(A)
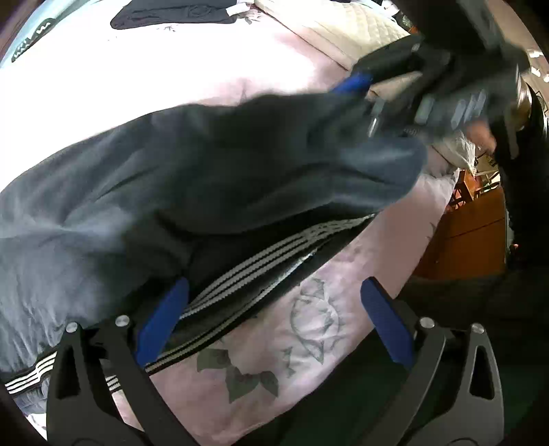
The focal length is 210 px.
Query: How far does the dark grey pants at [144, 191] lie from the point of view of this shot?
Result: 11.2 cm
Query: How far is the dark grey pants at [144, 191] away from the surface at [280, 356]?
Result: 13.4 cm
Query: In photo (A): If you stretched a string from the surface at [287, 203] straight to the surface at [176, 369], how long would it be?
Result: 13.1 cm
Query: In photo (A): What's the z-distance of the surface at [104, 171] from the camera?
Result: 10.8 cm
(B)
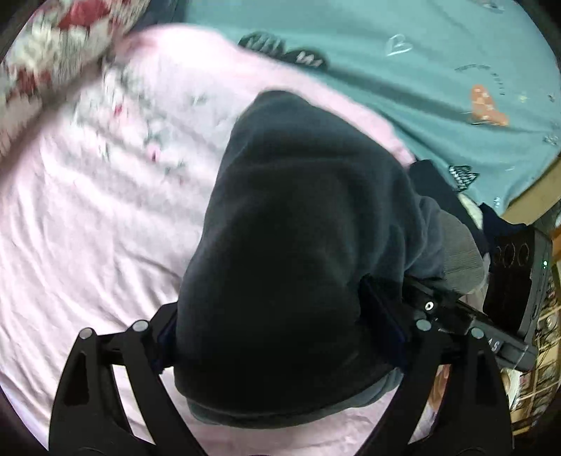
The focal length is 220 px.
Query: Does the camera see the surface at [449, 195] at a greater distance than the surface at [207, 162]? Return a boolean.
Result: true
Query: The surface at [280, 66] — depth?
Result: 27.7 cm
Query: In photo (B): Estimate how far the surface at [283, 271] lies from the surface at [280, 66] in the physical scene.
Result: 33.4 cm
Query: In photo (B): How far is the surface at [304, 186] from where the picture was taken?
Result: 7.9 cm
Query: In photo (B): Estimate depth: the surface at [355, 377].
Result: 6.9 cm
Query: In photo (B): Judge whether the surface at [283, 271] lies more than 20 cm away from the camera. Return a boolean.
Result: false
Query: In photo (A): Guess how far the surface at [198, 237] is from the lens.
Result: 11.7 cm
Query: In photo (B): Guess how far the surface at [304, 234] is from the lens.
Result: 8.0 cm
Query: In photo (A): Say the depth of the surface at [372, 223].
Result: 16.4 cm
